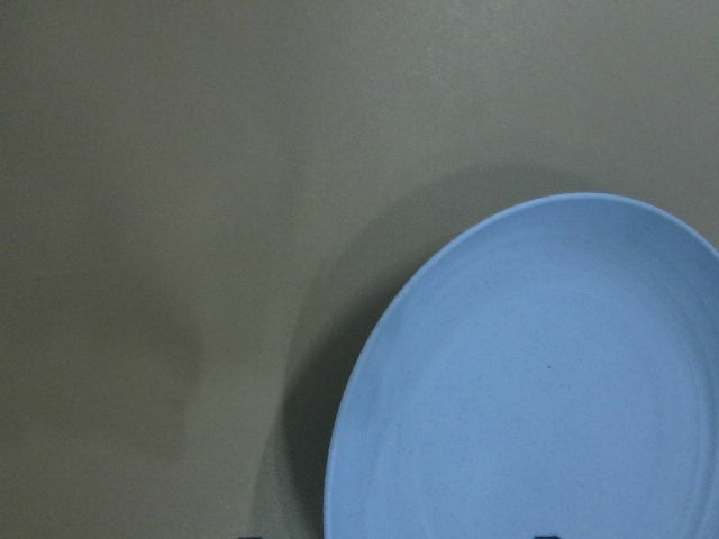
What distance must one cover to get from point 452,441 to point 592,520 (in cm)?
8.2

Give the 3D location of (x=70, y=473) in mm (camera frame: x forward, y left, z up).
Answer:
(170, 94, -66)

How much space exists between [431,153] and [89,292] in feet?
0.446

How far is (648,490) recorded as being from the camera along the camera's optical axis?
241mm

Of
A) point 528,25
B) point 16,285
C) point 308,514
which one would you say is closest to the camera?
point 16,285

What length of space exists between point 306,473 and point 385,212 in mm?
103

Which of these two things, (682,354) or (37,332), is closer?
(37,332)

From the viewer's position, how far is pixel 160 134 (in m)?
0.179

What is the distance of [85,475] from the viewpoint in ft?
0.562

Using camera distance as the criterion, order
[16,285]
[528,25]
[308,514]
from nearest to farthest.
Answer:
[16,285]
[308,514]
[528,25]

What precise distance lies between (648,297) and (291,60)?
18.4 cm

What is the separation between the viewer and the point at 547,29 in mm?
229

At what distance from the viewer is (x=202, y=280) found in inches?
7.21

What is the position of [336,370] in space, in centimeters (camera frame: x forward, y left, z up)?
(19.8, 0.9, -3.7)

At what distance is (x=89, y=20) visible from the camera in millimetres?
172

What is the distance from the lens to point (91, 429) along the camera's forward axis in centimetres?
17.2

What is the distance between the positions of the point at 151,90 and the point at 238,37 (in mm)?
37

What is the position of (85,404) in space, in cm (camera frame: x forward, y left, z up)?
(17.1, 9.0, -4.3)

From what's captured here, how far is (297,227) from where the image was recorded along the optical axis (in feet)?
0.636

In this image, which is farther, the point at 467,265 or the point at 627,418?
the point at 627,418

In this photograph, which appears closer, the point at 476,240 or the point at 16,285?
the point at 16,285

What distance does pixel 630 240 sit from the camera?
222 millimetres
